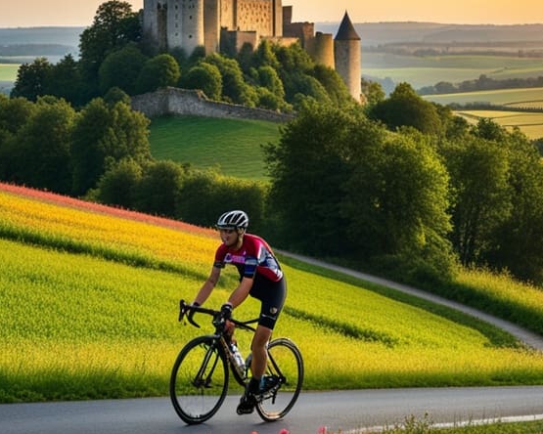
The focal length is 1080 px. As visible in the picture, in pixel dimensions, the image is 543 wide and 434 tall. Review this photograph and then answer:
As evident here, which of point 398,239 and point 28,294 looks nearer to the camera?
point 28,294

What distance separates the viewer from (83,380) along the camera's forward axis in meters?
14.9

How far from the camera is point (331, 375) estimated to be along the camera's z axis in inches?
705

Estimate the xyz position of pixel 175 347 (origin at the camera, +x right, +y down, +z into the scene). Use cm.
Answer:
(-180, 246, 2050)

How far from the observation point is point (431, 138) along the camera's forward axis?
78901 millimetres

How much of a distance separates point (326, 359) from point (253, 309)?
34.2ft

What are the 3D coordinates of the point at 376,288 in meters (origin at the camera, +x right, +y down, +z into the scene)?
(4.53, 3.11, 46.76)

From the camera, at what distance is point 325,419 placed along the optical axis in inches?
549

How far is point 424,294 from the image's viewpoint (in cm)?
4913

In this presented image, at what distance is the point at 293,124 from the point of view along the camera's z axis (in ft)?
212

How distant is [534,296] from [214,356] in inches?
1458

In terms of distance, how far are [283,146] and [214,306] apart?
3390 centimetres

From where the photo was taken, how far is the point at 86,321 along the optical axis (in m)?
22.5

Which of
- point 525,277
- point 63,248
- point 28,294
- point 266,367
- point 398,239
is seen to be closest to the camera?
point 266,367

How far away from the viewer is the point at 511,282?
51690mm

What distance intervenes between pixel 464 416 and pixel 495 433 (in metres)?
2.48

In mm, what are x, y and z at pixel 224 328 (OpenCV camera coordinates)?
(-543, 1299, 12619)

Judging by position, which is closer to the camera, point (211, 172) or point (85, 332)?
point (85, 332)

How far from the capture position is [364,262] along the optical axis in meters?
58.3

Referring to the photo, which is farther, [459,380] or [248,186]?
[248,186]

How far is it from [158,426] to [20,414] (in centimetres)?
163

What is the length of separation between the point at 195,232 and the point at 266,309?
108 ft

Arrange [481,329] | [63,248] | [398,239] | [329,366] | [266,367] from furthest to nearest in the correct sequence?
[398,239] → [481,329] → [63,248] → [329,366] → [266,367]
